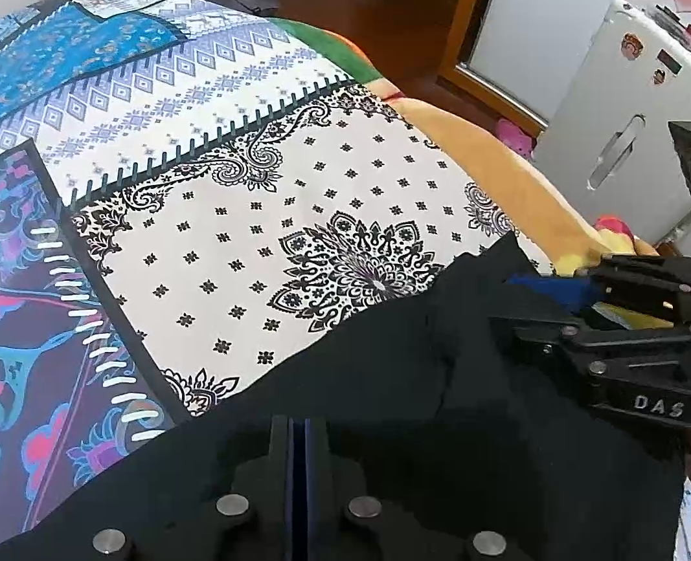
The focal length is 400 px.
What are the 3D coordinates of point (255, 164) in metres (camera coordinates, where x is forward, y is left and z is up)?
(0.231, 0.053, 0.071)

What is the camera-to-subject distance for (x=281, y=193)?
22.0cm

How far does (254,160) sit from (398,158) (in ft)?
0.303

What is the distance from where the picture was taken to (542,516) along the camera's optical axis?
0.341 ft

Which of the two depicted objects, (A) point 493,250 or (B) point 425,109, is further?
(B) point 425,109

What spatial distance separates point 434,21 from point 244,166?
1840 mm

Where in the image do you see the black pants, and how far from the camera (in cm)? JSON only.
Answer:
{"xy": [430, 429], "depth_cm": 12.8}

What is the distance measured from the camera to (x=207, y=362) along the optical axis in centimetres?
14.6

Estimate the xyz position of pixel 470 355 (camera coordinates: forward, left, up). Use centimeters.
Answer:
(16.0, -5.3, -3.0)

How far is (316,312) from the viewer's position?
0.170 m

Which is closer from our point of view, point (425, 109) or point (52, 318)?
point (52, 318)

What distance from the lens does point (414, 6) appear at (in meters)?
1.636

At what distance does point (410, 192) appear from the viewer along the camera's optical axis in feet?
0.792

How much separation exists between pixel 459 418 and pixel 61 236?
0.688 ft

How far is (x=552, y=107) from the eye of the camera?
105.4cm

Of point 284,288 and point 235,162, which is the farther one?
point 235,162

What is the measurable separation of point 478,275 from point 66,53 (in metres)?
0.367

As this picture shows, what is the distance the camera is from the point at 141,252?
180 millimetres
